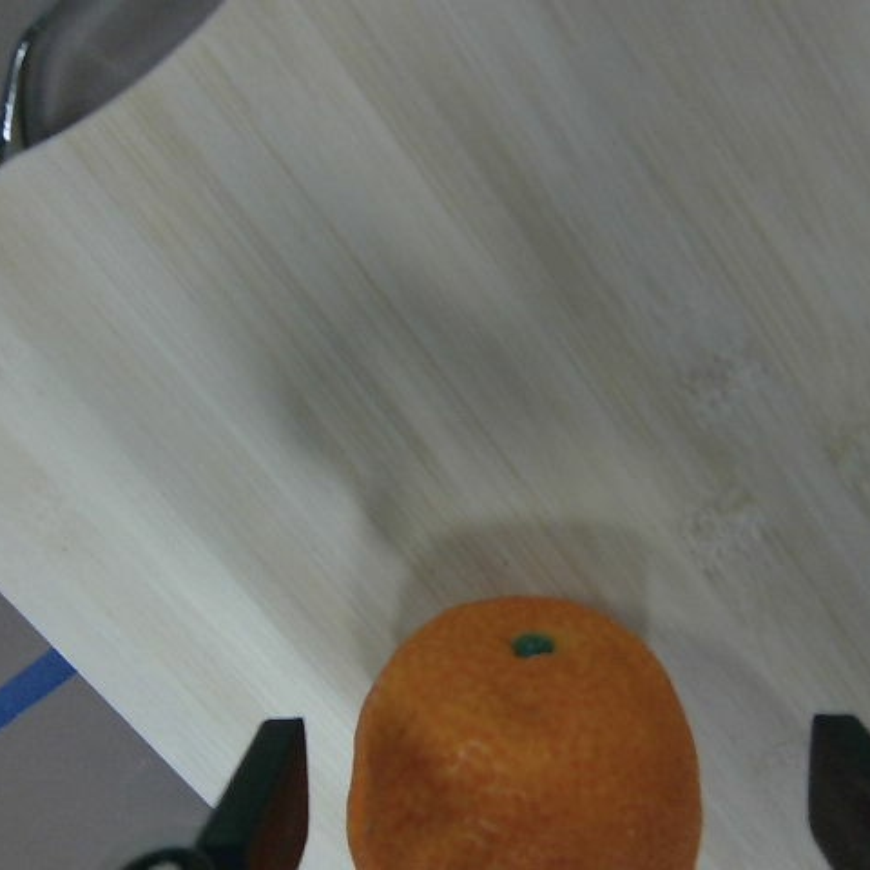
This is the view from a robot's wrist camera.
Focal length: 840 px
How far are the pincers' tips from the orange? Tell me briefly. Straight-line range from the fingertips to the orange: 0.8 inches.
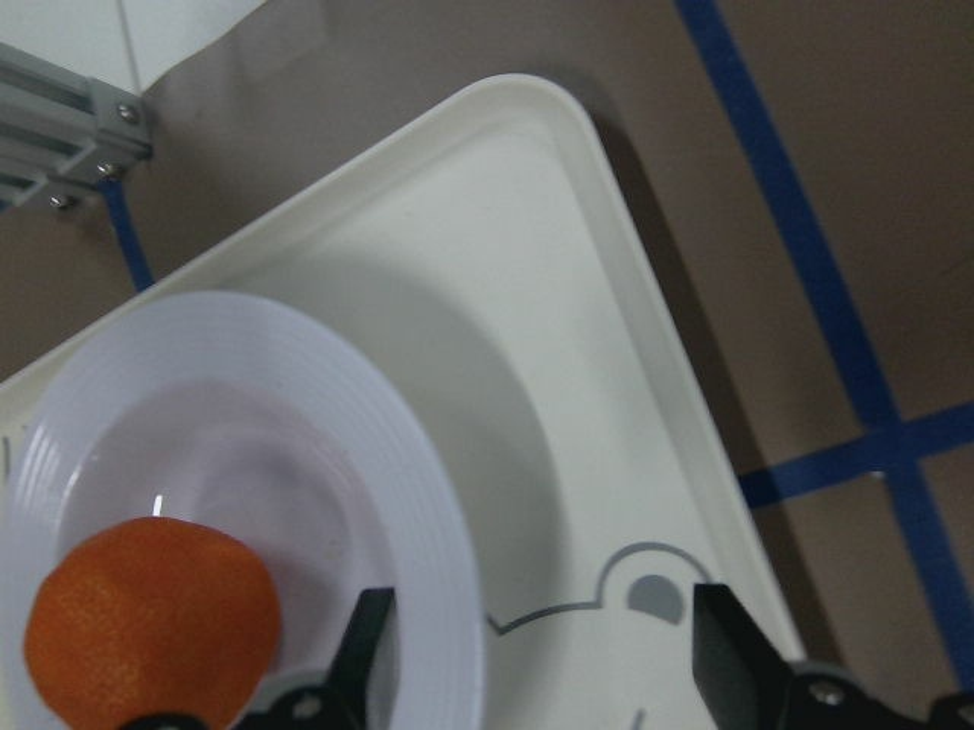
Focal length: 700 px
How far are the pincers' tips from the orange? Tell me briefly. Straight-line range from the fingertips to the orange: 4.9 inches.
